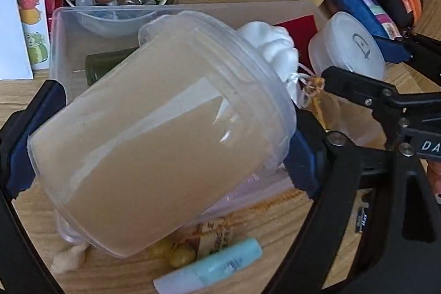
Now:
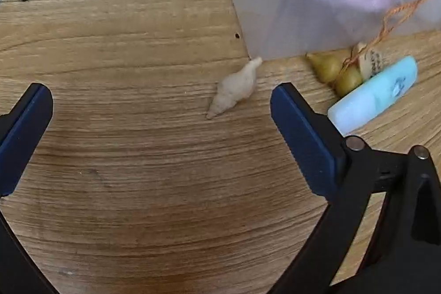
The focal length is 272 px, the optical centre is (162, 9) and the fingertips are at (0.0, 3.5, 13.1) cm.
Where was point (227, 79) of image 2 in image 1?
[57, 256]
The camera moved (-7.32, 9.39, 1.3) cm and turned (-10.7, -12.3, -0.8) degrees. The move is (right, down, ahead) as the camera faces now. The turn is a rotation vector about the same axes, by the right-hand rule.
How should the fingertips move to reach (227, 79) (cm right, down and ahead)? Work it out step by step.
Same point in image 1: (57, 256)
Lens distortion: too large to triangulate
Estimated depth ≈ 13.3 cm
Right of the camera = (x − centre x) × depth / focal length = (227 − 162) × 13.3 / 272 = 3.2 cm
Down from the camera = (y − centre y) × depth / focal length = (79 − 9) × 13.3 / 272 = 3.4 cm
From the fingertips = (right, down, depth) − fingertips = (3.2, 3.4, 13.3) − (0.0, 3.5, 13.1) = (3.2, -0.1, 0.2) cm
Would the fingertips close on that exact spot? maybe
